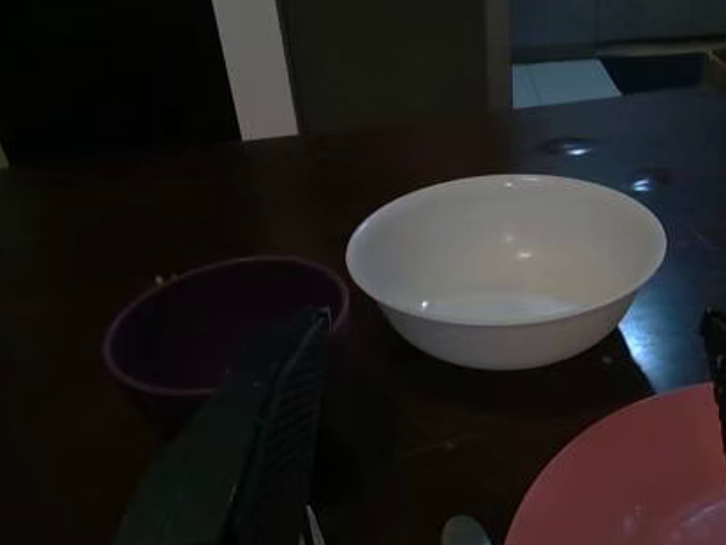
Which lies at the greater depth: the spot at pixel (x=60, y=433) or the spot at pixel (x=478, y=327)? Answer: spot at pixel (x=60, y=433)
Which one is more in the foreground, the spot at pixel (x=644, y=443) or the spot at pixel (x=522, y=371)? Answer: spot at pixel (x=644, y=443)
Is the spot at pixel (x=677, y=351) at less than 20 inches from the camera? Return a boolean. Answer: True
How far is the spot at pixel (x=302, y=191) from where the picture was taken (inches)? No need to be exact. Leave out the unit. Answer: 22
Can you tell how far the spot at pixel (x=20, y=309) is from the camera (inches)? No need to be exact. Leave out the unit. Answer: 18
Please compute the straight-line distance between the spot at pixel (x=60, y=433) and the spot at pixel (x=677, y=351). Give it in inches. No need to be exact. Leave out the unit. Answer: 12
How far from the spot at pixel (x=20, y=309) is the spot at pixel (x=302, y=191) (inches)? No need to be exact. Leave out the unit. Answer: 8
